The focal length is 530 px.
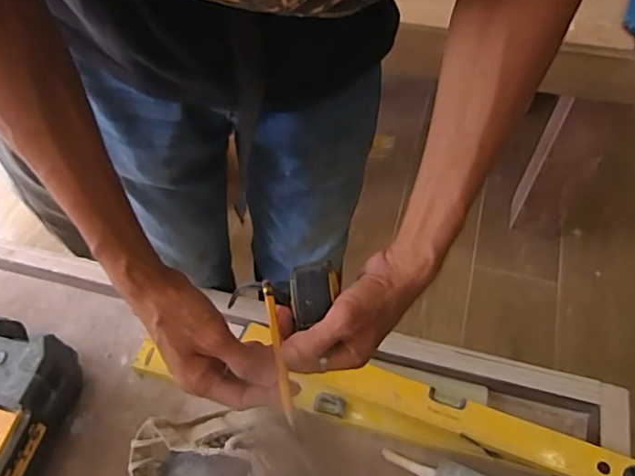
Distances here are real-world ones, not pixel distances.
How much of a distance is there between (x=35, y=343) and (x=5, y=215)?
903 mm

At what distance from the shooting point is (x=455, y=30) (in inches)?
15.31

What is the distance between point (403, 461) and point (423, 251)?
1.335 ft

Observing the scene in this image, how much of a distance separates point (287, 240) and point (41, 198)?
572 mm

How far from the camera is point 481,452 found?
67.8cm

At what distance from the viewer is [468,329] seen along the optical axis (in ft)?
4.03

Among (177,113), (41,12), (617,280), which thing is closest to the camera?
(41,12)

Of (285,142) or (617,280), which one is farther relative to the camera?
(617,280)

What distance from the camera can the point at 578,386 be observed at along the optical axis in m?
0.73

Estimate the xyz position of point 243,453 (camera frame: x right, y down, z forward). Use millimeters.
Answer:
(-78, 227, 528)

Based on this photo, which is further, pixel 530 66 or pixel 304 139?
pixel 304 139

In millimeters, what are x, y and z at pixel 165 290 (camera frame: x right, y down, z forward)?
(-111, 39, 374)

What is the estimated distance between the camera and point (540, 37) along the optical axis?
0.36 metres

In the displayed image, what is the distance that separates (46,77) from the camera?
0.35 m

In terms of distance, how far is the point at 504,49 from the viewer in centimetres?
36.3

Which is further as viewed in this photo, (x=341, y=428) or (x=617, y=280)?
(x=617, y=280)

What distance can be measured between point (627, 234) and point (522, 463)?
3.049ft

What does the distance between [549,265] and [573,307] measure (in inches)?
4.85

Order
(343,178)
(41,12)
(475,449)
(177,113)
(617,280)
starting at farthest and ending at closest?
(617,280) > (475,449) > (343,178) > (177,113) > (41,12)

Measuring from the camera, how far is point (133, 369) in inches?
30.18

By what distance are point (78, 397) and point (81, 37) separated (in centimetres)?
52.2

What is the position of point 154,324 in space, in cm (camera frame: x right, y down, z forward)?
(-11.9, 6.4, 37.4)

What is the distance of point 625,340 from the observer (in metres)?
1.19
